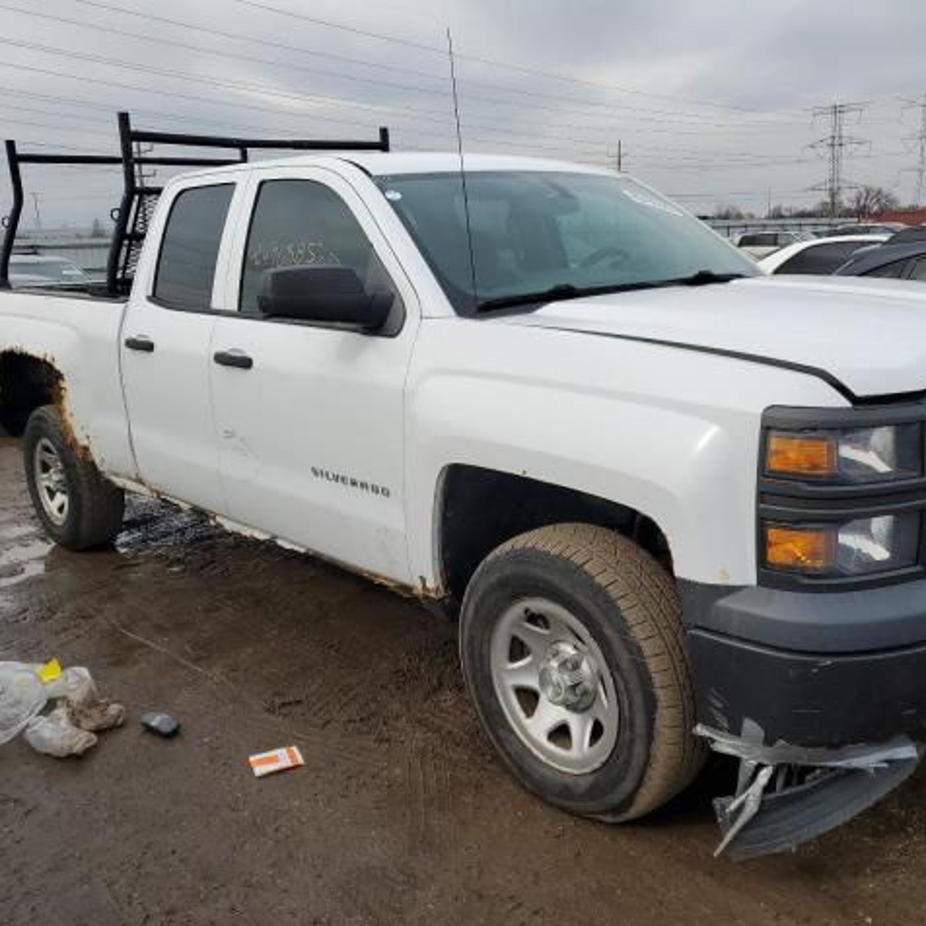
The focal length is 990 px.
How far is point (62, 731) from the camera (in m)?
3.45
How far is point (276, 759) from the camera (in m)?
3.32
